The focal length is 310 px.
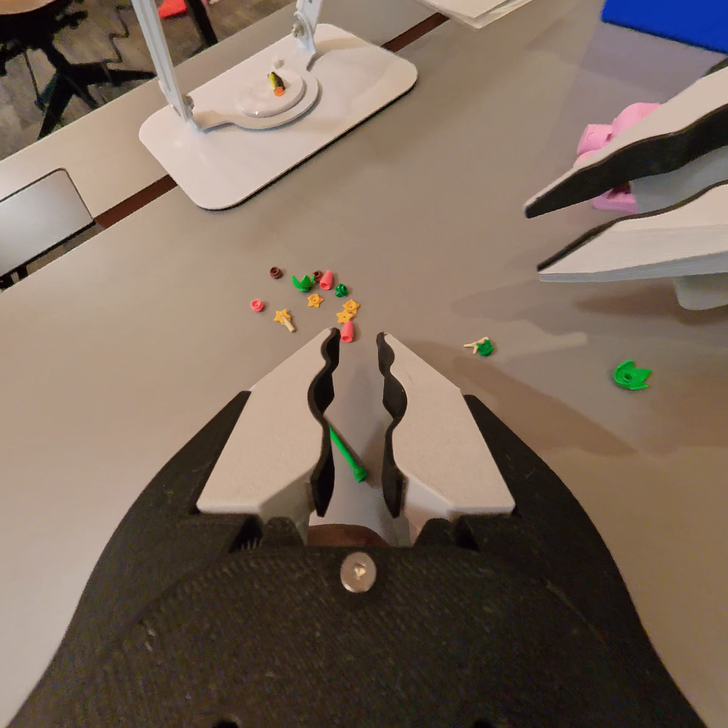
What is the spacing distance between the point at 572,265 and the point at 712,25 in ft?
0.98

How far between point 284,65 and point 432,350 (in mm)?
316

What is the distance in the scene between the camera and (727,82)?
102 mm

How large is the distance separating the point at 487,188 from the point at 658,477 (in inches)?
7.64

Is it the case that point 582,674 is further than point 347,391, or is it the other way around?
point 347,391

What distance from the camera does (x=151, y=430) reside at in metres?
0.18

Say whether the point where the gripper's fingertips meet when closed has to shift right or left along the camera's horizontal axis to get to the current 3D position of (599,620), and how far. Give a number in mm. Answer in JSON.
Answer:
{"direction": "right", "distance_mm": 37}

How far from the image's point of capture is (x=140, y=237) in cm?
23.6

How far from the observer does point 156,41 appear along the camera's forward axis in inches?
7.43

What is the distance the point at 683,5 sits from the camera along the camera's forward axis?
0.23m

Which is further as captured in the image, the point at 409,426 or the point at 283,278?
the point at 283,278

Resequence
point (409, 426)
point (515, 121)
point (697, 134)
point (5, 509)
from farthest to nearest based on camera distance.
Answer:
point (515, 121) → point (5, 509) → point (697, 134) → point (409, 426)

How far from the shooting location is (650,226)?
9.7cm

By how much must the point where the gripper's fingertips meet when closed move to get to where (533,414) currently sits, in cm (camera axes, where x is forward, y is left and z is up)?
(0.1, -8.5, -4.0)

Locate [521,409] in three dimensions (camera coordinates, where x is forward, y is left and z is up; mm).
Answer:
(155, -80, -23)

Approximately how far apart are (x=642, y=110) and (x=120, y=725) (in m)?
0.29

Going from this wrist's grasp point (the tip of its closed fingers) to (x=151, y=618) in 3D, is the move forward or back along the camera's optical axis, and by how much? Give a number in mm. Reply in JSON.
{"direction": "back", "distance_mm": 108}

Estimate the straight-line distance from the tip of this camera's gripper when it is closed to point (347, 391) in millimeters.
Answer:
36

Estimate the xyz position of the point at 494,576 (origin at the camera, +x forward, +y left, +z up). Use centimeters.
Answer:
(5.0, -2.1, -3.5)

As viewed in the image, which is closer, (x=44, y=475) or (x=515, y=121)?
(x=44, y=475)

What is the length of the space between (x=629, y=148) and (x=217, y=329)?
0.22 m

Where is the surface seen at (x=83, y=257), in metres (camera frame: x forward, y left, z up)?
(0.236, 0.216, 0.082)

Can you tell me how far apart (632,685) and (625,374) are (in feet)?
0.49

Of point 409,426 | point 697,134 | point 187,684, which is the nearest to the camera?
point 187,684

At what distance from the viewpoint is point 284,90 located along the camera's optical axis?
265 millimetres

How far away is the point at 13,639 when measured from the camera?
145 millimetres

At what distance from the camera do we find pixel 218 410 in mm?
176
